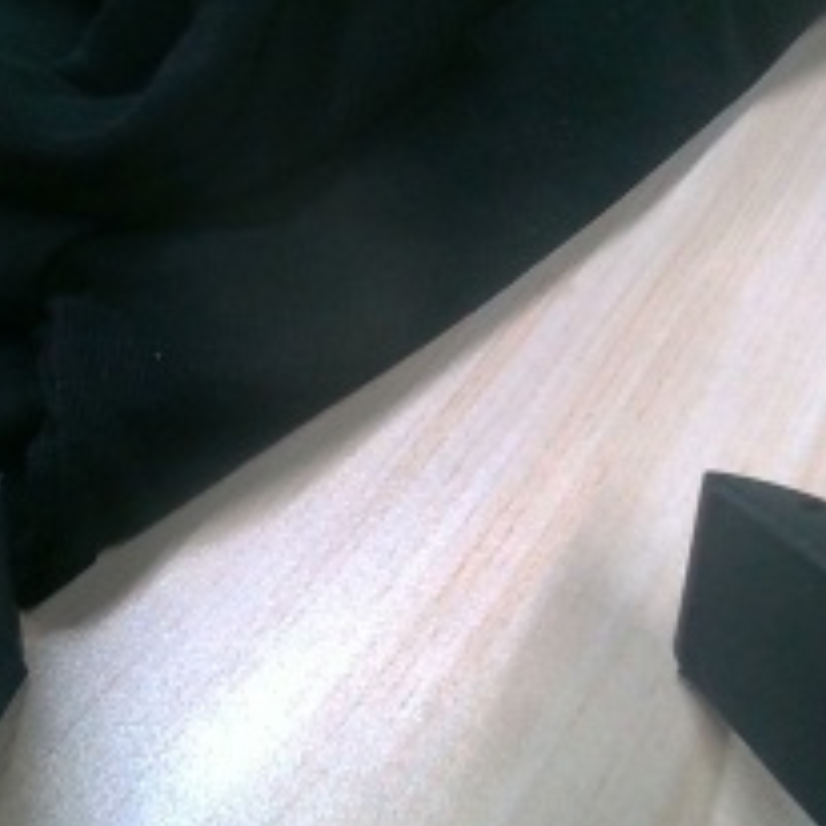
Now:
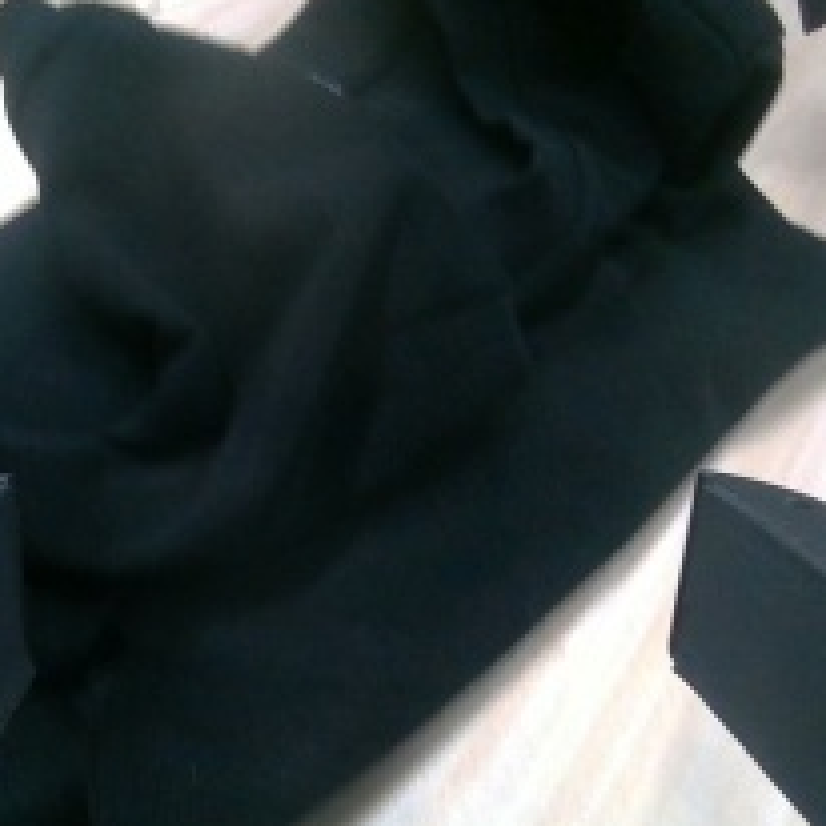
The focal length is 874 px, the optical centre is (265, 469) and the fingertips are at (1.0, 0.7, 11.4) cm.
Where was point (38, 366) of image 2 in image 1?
out of view
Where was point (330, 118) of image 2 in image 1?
out of view
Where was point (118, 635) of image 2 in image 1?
[77, 269]
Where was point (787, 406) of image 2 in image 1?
[822, 56]
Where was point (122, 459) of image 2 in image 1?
[70, 89]
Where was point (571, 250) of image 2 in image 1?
out of view
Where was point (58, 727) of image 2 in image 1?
[14, 351]
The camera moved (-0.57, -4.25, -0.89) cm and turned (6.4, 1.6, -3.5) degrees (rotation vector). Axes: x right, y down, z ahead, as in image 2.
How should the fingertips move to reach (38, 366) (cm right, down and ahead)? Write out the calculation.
Match in image 1: out of view, so can't triangulate
Estimated depth: about 14.7 cm
Right of the camera = (x - centre x) * depth / focal length = (38 - 265) * 14.7 / 874 = -3.8 cm
Down from the camera = (y - centre y) * depth / focal length = (366 - 469) * 14.7 / 874 = -1.7 cm
From the fingertips = (right, down, depth) - fingertips = (-3.8, -1.7, 14.7) - (1.0, 0.7, 11.4) = (-4.8, -2.4, 3.3) cm
Between the fingers? no
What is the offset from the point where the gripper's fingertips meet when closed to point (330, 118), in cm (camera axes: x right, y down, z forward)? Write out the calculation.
Match in image 1: out of view, so can't triangulate
Estimated depth: about 14.9 cm
Right of the camera = (x - centre x) * depth / focal length = (330 - 265) * 14.9 / 874 = 1.1 cm
Down from the camera = (y - centre y) * depth / focal length = (118 - 469) * 14.9 / 874 = -6.0 cm
From the fingertips = (right, down, depth) - fingertips = (1.1, -6.0, 14.9) - (1.0, 0.7, 11.4) = (0.1, -6.7, 3.5) cm
Between the fingers? no
